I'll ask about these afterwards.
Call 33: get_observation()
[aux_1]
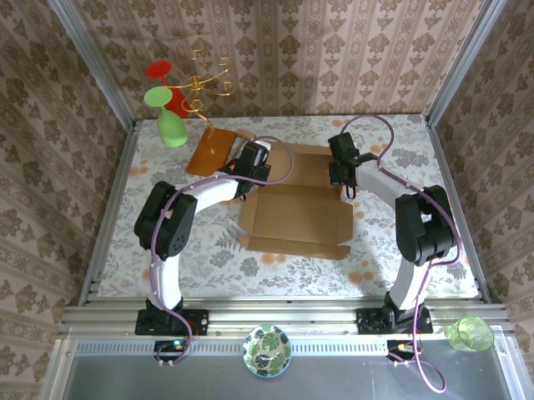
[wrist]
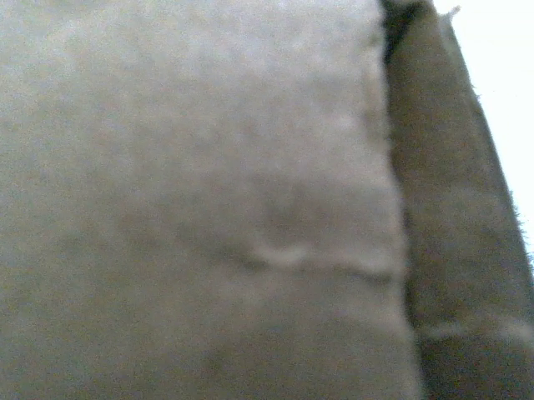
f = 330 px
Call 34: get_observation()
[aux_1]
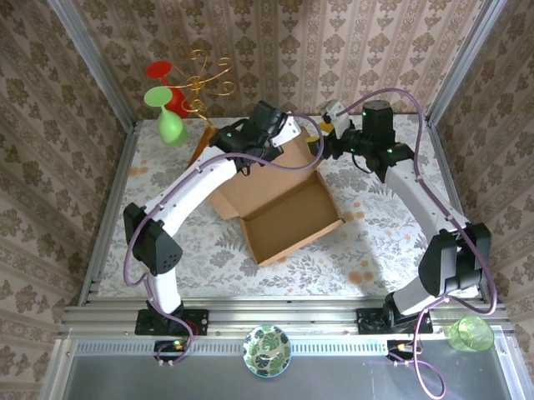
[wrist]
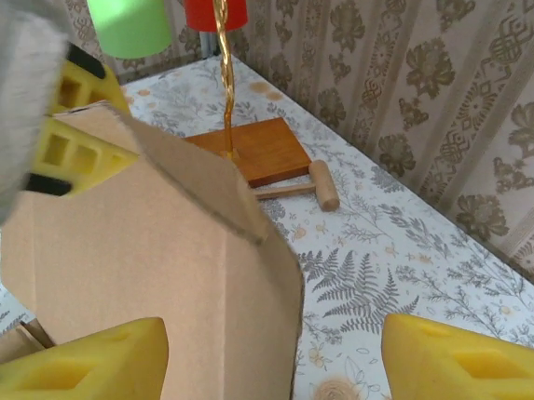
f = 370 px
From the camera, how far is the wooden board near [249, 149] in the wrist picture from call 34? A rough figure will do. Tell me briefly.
Looks like 537mm.
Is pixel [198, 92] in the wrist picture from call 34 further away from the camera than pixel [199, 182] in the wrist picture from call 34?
Yes.
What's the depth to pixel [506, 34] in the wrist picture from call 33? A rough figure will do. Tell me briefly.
Roughly 203mm.
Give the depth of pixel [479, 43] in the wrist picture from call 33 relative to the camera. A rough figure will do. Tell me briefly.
Somewhere near 200mm.
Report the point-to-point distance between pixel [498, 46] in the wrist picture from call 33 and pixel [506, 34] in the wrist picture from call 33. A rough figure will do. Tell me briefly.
Looks like 10mm.
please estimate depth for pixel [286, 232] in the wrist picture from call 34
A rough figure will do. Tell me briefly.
I'd say 461mm.
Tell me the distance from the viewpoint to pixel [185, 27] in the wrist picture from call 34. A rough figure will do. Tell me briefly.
About 762mm from the camera.
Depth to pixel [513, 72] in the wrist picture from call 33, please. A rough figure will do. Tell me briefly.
I'd say 199mm.
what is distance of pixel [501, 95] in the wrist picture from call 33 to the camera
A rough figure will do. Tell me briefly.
I'd say 196mm.
